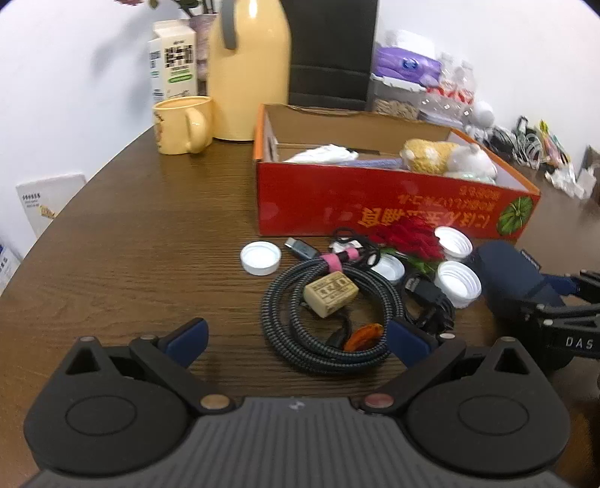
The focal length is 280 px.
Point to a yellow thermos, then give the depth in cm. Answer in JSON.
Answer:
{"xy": [249, 71], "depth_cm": 35.5}

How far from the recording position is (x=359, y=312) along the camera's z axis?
18.9 centimetres

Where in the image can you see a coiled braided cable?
[271,322]

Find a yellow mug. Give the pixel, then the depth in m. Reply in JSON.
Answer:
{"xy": [184, 124], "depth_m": 0.352}

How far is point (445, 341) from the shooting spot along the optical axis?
9.0 cm

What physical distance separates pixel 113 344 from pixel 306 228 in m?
0.177

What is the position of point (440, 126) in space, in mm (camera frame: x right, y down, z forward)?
(243, -212, 398)

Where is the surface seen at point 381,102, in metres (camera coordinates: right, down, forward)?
(0.173, -0.309, 0.506)

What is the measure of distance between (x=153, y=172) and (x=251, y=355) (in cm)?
30.3

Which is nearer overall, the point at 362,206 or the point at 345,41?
the point at 362,206

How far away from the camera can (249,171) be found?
34.6cm

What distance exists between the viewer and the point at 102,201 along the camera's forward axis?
28.1 cm

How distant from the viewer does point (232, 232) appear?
24.7cm

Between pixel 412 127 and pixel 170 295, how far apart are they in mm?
422

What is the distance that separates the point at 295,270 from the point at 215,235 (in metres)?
0.091

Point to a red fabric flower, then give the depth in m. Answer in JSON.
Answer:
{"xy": [409, 240], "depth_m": 0.203}

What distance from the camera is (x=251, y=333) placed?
0.171 meters

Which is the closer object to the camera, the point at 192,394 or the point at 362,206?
the point at 192,394

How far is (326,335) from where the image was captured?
174 millimetres

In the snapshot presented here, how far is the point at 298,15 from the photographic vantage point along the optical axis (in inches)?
15.78

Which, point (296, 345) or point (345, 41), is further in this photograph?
point (345, 41)

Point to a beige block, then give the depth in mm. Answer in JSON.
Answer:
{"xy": [330, 297], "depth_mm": 172}
